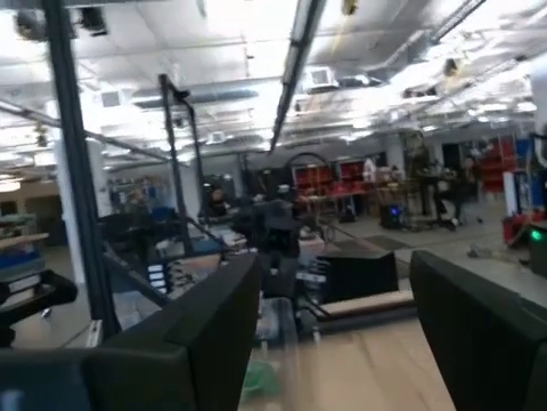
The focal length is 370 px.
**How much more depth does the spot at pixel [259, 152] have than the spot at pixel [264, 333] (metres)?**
4.49 m

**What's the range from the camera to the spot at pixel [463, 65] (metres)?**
4.79 m

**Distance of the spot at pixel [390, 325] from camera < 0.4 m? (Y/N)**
N

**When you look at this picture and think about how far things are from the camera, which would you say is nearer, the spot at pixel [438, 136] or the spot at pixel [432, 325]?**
the spot at pixel [432, 325]

